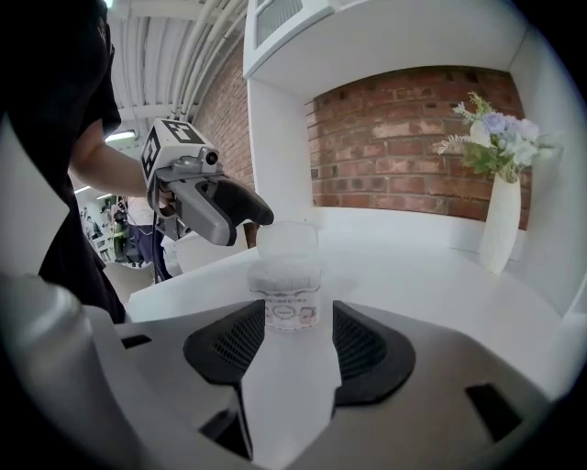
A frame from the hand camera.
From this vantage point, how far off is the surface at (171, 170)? roughly 0.117 meters
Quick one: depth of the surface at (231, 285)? roughly 0.227 meters
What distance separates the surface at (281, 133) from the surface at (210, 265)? roughly 0.429 meters
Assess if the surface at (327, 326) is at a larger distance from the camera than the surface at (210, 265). no
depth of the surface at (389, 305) roughly 0.150 meters
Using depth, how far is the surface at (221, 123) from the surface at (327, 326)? roughly 1.695 meters
